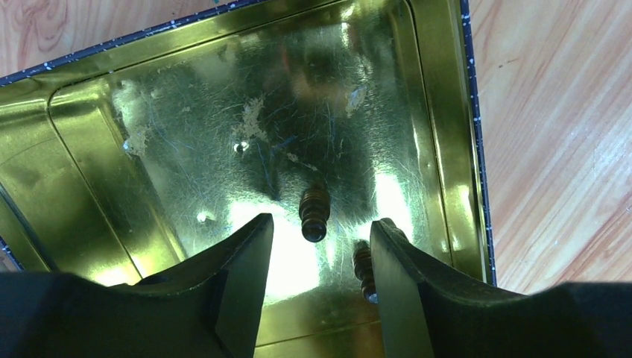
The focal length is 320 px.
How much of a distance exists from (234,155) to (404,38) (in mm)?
93

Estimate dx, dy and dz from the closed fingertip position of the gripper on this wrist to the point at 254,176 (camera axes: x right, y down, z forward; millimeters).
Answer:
(-32, -21, 9)

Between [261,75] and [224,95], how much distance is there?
0.063ft

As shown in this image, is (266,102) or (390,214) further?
(390,214)

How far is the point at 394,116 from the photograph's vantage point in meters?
0.15

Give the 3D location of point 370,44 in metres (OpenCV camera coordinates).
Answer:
(0.021, -0.059, 0.137)

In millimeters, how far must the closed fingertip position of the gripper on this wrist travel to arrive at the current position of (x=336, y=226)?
22

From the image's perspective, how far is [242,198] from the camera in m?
0.16

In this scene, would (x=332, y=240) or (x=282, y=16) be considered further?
(x=332, y=240)

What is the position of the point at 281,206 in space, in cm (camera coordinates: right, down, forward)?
(-2.1, 1.3, 16.4)

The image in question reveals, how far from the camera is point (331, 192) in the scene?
0.16m

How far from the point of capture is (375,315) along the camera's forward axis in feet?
0.63

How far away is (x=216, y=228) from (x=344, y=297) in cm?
8.3

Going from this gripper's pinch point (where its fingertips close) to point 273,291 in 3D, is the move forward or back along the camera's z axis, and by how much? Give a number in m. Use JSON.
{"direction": "forward", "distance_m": 0.035}

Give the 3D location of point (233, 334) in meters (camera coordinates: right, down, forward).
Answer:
(-0.023, 0.041, 0.085)

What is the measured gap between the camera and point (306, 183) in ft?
0.52

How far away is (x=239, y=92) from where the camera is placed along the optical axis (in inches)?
5.64

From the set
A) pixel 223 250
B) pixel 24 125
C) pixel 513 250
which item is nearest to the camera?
pixel 223 250

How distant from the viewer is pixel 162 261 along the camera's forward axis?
176 millimetres

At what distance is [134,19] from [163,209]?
0.09 meters

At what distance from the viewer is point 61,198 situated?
14.0 centimetres

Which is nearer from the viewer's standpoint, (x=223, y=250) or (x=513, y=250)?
(x=223, y=250)

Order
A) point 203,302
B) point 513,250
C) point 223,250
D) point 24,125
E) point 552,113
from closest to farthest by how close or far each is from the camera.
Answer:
point 203,302
point 223,250
point 24,125
point 552,113
point 513,250

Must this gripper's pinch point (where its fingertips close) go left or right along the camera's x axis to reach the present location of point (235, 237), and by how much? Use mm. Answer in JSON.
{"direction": "left", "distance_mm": 29}

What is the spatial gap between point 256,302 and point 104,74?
0.12 metres

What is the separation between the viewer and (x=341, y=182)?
0.524ft

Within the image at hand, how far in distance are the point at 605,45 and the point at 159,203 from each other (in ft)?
0.73
